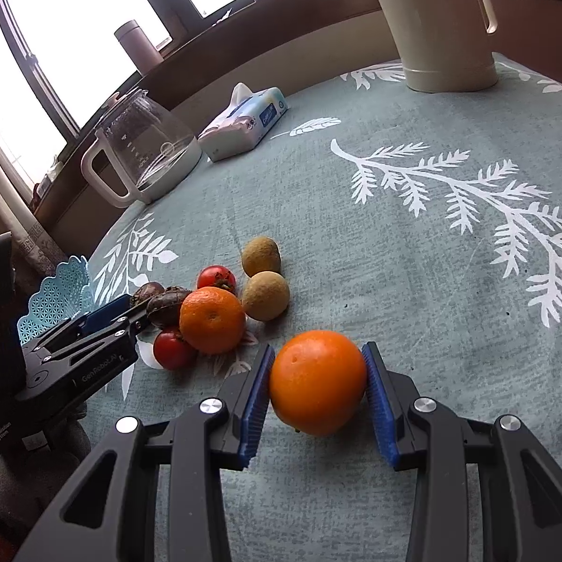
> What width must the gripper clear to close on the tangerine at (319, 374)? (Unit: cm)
3.4 cm
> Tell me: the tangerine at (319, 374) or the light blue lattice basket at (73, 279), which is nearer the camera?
the tangerine
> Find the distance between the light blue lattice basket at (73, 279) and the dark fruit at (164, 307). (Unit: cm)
28.0 cm
